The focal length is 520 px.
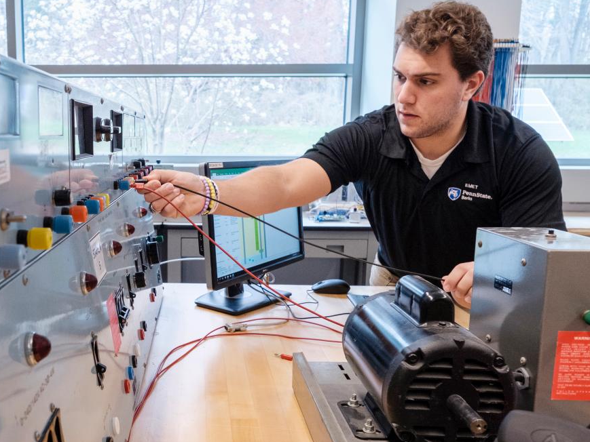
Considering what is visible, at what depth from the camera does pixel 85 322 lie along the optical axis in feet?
2.28

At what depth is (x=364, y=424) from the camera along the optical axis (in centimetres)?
82

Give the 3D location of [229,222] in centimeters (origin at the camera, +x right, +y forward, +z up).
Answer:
(-19, 148, 0)

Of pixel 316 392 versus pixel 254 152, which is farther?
pixel 254 152

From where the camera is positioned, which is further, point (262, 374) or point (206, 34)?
point (206, 34)

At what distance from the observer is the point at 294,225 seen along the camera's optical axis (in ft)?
5.81

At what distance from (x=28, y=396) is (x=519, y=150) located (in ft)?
4.87

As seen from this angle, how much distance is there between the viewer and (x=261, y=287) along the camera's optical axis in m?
1.69

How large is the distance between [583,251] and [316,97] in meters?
2.89

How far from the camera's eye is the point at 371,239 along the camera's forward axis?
273 centimetres

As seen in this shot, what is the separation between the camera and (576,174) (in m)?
3.34

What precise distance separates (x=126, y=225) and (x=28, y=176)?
0.53 meters

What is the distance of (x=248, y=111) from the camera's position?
3437 millimetres

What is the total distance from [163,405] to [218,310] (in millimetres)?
524

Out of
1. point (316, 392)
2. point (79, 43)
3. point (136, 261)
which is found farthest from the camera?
point (79, 43)

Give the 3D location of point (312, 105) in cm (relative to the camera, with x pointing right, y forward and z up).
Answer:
(12, 348, 77)

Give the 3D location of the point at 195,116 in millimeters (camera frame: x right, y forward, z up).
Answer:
(-654, 3419, 683)

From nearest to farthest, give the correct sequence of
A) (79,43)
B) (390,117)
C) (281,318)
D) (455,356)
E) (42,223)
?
(42,223) < (455,356) < (281,318) < (390,117) < (79,43)

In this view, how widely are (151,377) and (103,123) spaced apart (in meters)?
0.57

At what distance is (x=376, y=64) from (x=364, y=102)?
0.31 meters

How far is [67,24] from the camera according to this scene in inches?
129

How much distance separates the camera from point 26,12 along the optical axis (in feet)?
10.8

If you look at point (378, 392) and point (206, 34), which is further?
point (206, 34)
